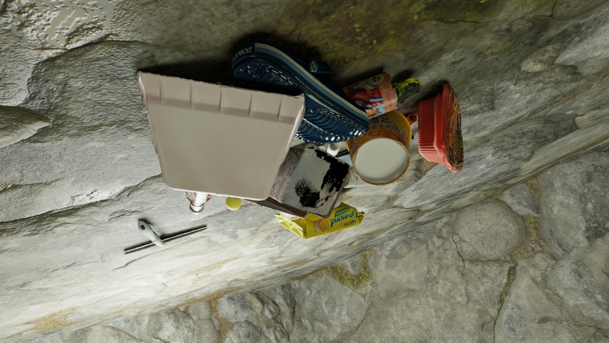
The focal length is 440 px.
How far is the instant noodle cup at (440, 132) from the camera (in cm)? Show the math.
Edges: (448, 83), (449, 170)
Real span: about 18.7 cm
Span in pixels = sqrt((449 - 448)^2 + (170 - 83)^2) = 87 px
Distance from the camera = focal length * real span / span in pixels = 440 * 18.7 / 87 = 94.6 cm
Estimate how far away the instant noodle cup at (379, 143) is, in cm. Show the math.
Edges: (384, 113), (383, 185)
Real span: about 14.1 cm
Span in pixels = sqrt((384 - 383)^2 + (185 - 113)^2) = 72 px
Distance from the camera = focal length * real span / span in pixels = 440 * 14.1 / 72 = 86.2 cm
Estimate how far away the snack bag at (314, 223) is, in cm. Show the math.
Edges: (282, 225), (363, 212)
Real span: about 25.7 cm
Span in pixels = sqrt((363 - 282)^2 + (225 - 212)^2) = 82 px
Distance from the camera = focal length * real span / span in pixels = 440 * 25.7 / 82 = 137.9 cm
